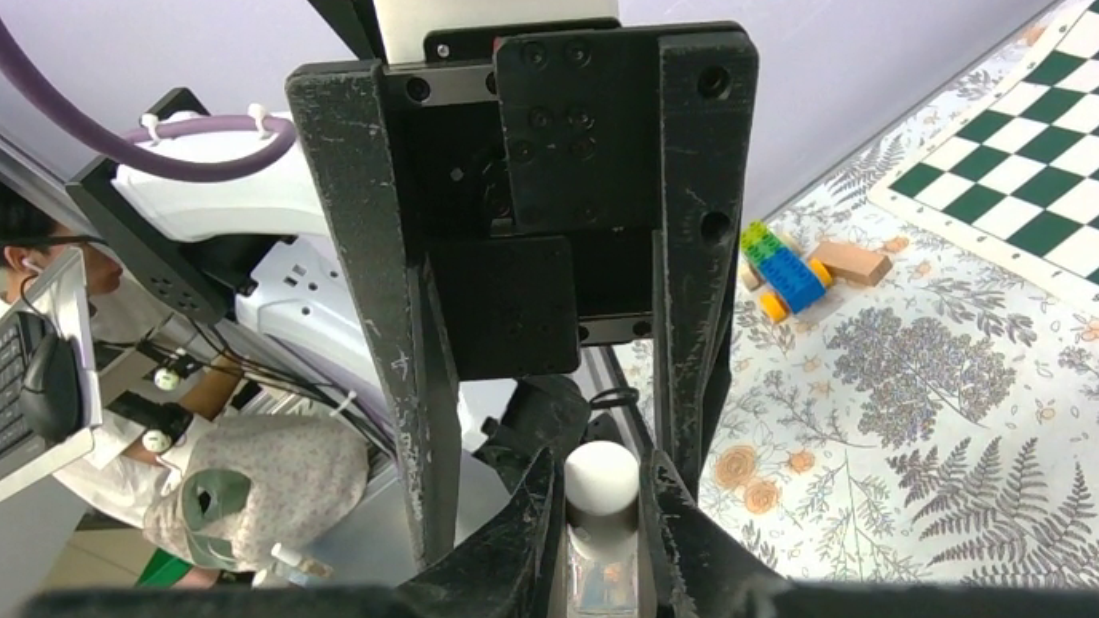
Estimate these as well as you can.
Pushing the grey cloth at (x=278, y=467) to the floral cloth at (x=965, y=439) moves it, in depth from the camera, closer
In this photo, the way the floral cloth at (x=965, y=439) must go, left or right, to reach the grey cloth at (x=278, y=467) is left.
